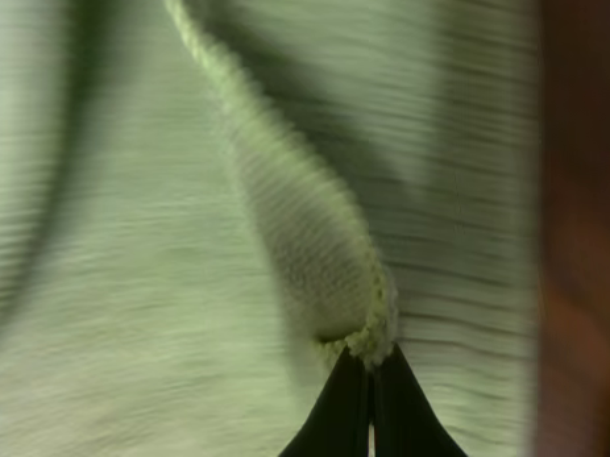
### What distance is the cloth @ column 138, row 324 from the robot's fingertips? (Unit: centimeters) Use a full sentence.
Measured at the fingertips, my distance to the cloth @ column 138, row 324 is 6 centimeters.

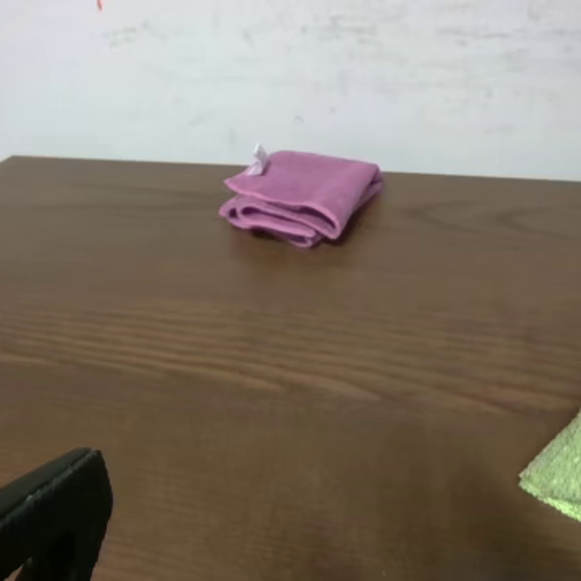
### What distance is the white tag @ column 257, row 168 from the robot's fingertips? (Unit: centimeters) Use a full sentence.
Measured at the fingertips, my distance to the white tag @ column 257, row 168 is 44 centimeters.

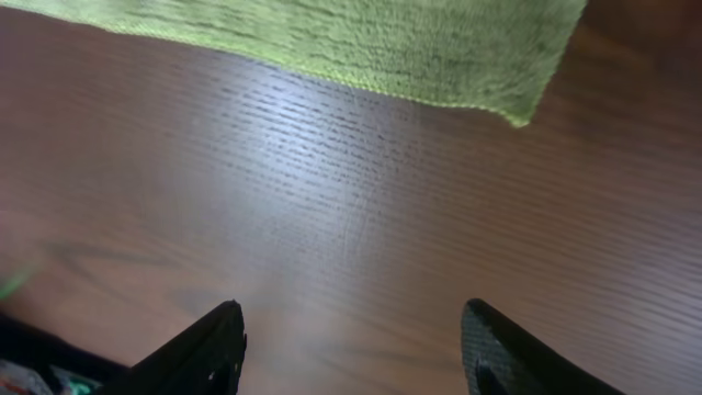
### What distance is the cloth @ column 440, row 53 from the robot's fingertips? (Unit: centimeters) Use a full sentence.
Measured at the fingertips, my distance to the cloth @ column 440, row 53 is 9 centimeters.

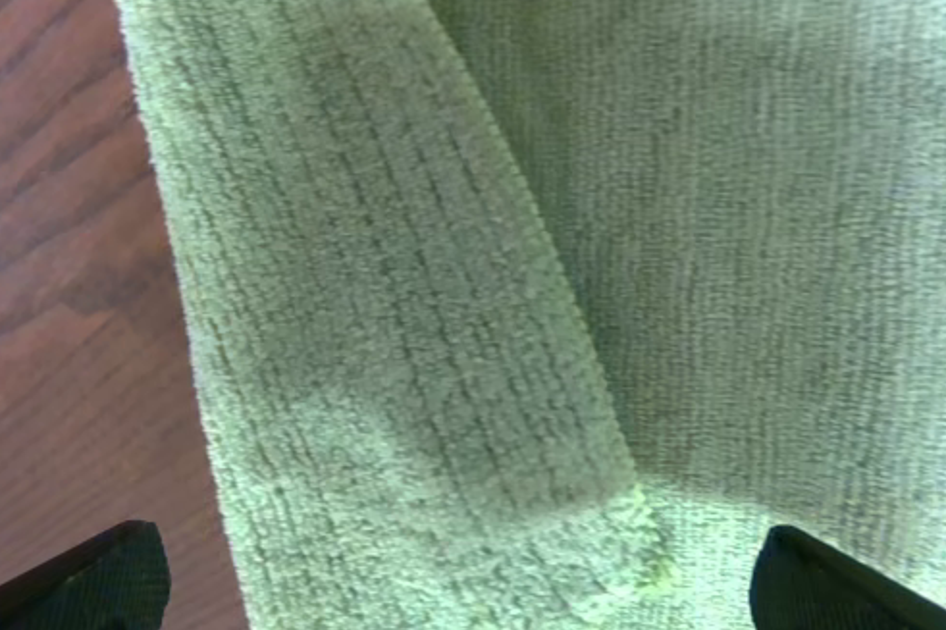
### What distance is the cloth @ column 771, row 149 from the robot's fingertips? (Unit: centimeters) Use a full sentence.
Measured at the fingertips, my distance to the cloth @ column 771, row 149 is 9 centimeters.

